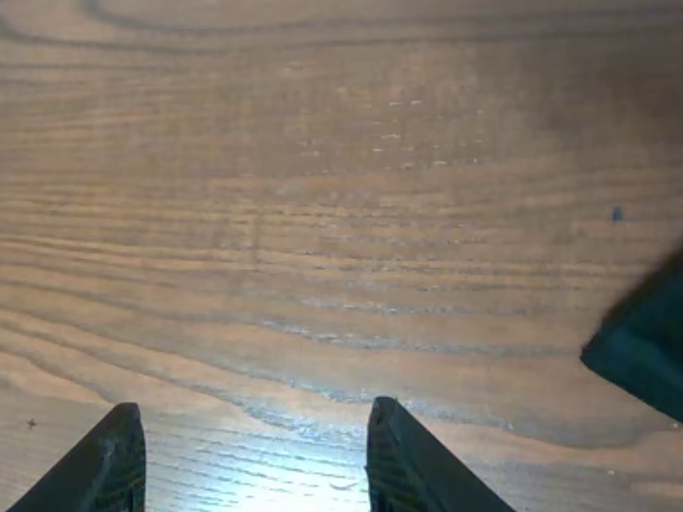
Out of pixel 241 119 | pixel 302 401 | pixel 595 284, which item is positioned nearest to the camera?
pixel 595 284

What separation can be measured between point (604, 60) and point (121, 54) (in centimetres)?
25.3

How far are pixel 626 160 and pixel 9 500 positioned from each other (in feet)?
1.200

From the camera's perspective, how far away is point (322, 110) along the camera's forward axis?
297 millimetres

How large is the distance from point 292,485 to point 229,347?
0.240ft

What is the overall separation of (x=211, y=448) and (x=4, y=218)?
19.3cm

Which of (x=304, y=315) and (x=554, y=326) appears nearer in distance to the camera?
(x=554, y=326)

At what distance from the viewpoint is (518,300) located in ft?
0.886

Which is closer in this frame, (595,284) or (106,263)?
(595,284)

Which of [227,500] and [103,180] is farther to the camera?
[103,180]

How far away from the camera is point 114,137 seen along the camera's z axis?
324mm

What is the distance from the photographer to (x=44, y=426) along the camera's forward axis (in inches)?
12.49

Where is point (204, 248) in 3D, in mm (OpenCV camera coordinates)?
(-74, -4, 305)

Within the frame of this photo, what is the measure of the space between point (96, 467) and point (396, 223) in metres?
0.228

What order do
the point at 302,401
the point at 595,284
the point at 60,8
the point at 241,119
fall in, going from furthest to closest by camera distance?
1. the point at 60,8
2. the point at 241,119
3. the point at 302,401
4. the point at 595,284

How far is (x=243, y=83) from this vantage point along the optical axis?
0.309 meters

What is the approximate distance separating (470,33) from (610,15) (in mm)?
58

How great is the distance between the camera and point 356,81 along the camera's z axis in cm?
29.5

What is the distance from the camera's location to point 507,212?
0.274 metres

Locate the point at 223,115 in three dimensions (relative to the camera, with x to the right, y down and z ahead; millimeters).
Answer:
(-65, -76, 310)

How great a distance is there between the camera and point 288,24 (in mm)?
306

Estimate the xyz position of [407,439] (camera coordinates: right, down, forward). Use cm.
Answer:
(0.8, 2.4, 8.0)

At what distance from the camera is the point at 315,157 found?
0.972 feet
